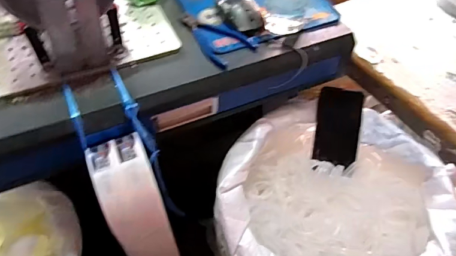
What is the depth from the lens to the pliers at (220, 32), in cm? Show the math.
Opposite edges: (182, 18), (257, 48)
True size parallel to the image plane ~ 13.9 cm
Apparent size = sqrt((257 - 182)**2 + (48 - 18)**2) = 81 px
Focal length ~ 380 px
Depth = focal length * true size / apparent size = 380 * 13.9 / 81 = 65.2 cm
